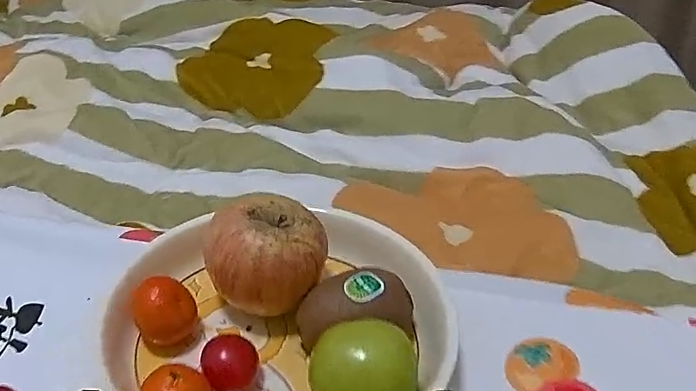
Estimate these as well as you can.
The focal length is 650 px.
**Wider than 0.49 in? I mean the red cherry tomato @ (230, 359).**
Yes.

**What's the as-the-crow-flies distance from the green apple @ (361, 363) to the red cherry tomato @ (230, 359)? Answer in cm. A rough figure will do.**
~7 cm.

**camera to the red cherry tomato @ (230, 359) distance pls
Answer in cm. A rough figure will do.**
~33 cm.

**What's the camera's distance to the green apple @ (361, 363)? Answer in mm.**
~300 mm.

